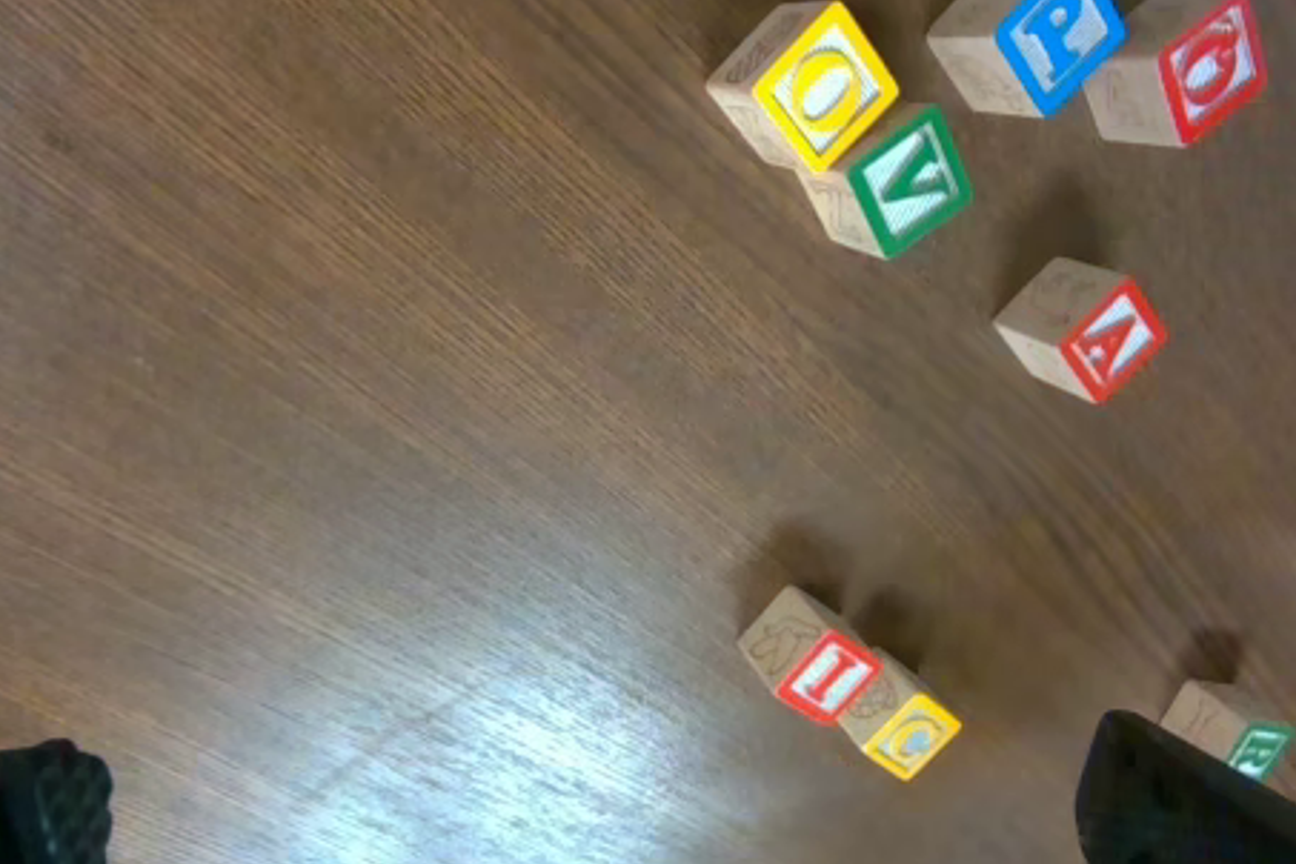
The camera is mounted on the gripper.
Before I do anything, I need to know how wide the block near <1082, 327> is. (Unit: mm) About 42 mm.
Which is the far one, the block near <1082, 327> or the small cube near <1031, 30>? The block.
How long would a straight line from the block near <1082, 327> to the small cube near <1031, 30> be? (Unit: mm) About 90 mm.
